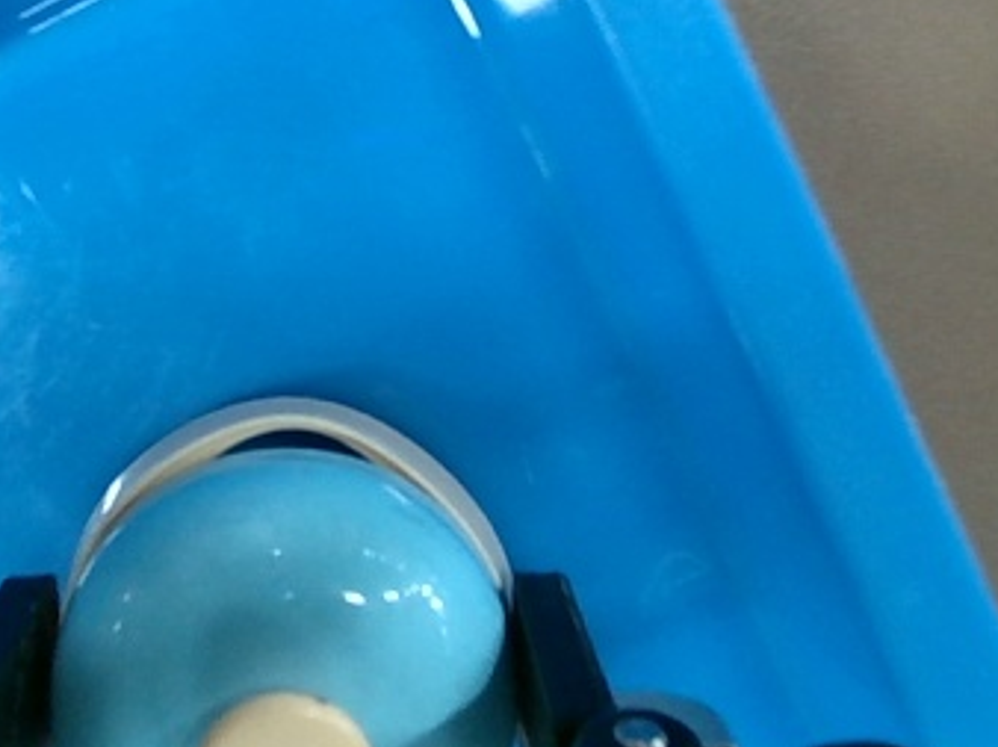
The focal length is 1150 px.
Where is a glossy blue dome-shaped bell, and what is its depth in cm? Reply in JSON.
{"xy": [287, 704], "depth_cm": 11.8}
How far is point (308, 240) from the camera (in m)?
0.16
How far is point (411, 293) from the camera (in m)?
0.16
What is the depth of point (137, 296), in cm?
16.4
